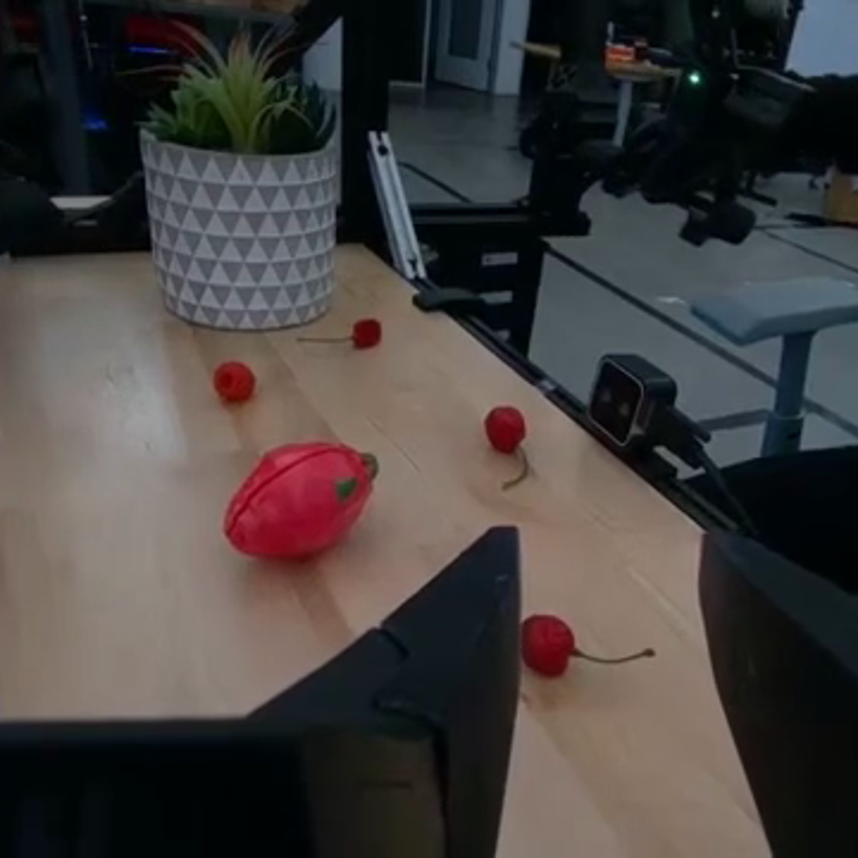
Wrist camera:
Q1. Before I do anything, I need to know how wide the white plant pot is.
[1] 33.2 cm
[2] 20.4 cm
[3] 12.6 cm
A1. [3]

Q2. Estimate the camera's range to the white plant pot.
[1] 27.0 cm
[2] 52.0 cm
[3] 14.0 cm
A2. [2]

